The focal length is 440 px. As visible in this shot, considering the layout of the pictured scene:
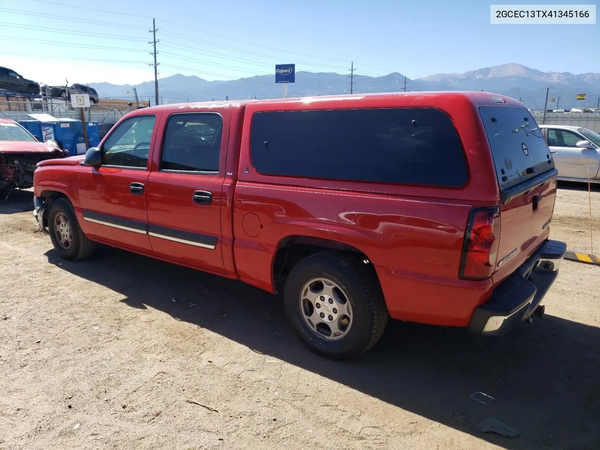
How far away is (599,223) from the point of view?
7.99 meters

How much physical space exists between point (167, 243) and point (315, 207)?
1.85 metres

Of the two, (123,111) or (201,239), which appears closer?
(201,239)

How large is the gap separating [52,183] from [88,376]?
126 inches

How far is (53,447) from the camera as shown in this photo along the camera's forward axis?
2.58 meters

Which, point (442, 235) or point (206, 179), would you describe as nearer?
point (442, 235)

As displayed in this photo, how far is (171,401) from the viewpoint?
9.86 feet

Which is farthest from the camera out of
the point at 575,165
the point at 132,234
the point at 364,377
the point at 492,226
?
the point at 575,165

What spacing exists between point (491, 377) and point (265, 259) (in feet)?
6.36

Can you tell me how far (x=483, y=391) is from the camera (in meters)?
3.12

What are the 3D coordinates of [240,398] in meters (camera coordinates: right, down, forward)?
(-0.41, 1.19, 3.03)

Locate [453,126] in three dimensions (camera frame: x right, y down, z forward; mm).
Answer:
(964, -619, 2787)

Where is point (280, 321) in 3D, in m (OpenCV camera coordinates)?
(-0.18, 0.92, 4.19)

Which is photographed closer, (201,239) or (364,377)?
(364,377)

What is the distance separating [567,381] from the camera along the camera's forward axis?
322cm

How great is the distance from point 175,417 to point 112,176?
290 cm

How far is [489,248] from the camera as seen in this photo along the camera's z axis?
2672 millimetres

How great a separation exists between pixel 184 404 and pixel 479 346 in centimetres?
241

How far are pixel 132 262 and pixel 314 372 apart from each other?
3.45 meters

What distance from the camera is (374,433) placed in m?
2.70

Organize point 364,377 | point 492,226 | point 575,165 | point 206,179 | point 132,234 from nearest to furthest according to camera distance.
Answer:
1. point 492,226
2. point 364,377
3. point 206,179
4. point 132,234
5. point 575,165

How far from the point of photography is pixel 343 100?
328 centimetres

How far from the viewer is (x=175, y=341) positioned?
3799mm
